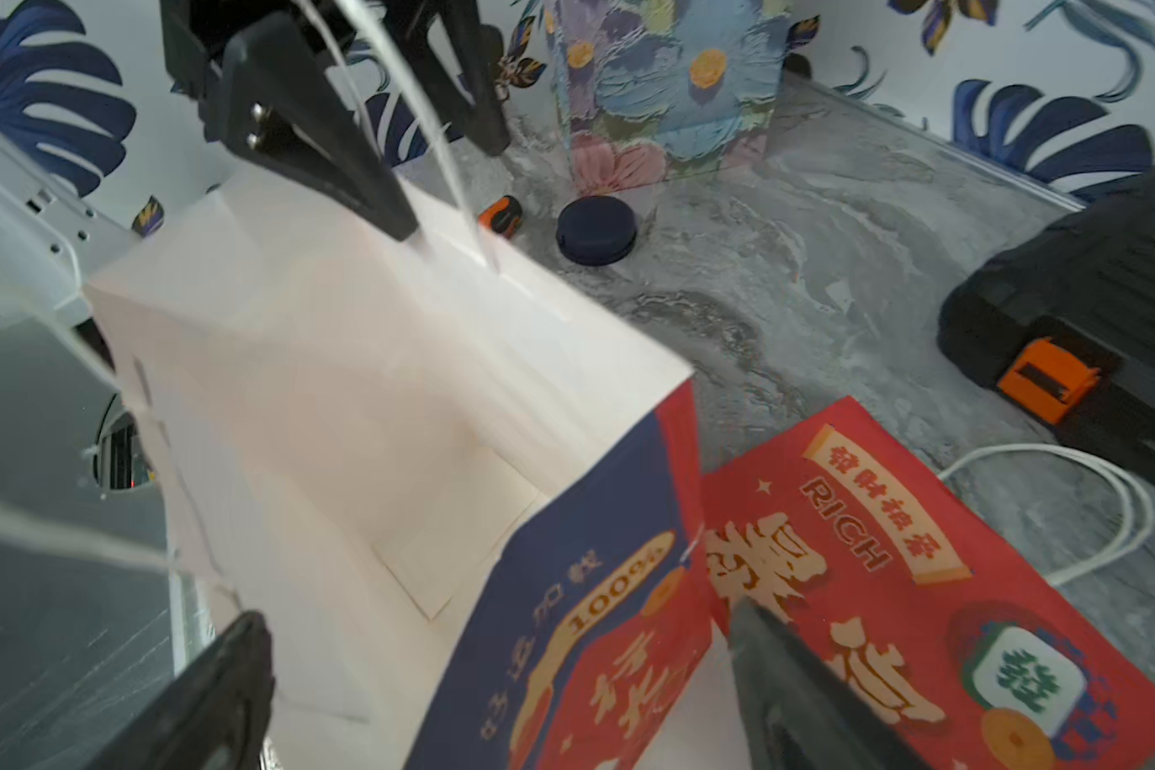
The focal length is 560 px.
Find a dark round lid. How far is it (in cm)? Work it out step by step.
Pixel: (596, 230)
Edges: (555, 231), (638, 231)
Apparent size = 638 - 555 = 83 px
True size: about 8.3 cm
Distance = focal length * true size / apparent size = 560 * 8.3 / 83 = 56.0 cm
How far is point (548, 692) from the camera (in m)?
0.160
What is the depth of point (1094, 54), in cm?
49.8
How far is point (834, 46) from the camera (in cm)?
71.6
